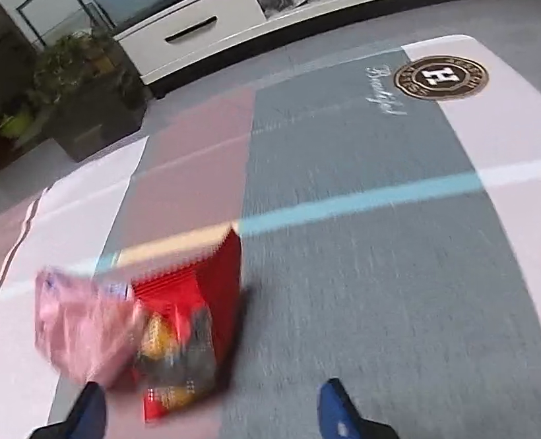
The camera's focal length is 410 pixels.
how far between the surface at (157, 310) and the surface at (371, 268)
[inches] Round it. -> ~4 inches
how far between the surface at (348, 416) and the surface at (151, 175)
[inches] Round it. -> ~12 inches
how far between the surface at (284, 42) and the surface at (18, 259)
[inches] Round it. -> ~60 inches
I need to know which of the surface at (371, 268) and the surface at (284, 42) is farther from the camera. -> The surface at (284, 42)
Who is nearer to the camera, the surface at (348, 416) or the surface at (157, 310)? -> The surface at (348, 416)
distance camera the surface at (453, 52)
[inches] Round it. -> ~13 inches
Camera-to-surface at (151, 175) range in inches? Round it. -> ~14 inches
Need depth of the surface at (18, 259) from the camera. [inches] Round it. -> ~14 inches
